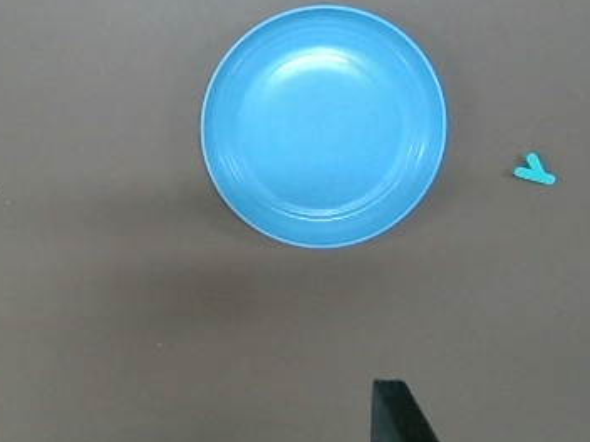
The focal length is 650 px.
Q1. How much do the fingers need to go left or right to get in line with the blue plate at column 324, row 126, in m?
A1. Roughly 0.094 m to the right.

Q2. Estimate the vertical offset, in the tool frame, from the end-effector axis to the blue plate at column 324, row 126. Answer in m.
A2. You'd move 0.048 m up.

